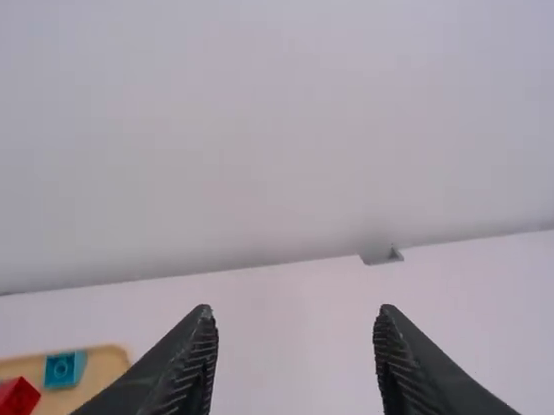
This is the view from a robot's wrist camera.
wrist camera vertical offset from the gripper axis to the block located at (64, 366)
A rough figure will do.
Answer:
Down: 29 centimetres.
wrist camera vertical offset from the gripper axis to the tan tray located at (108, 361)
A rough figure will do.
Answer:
Down: 31 centimetres.
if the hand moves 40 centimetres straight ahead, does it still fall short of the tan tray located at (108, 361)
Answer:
No.
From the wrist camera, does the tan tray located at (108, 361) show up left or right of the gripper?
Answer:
Left.
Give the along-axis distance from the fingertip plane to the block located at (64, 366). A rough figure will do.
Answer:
Roughly 22 centimetres.
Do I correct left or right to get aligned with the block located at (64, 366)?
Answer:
Left.
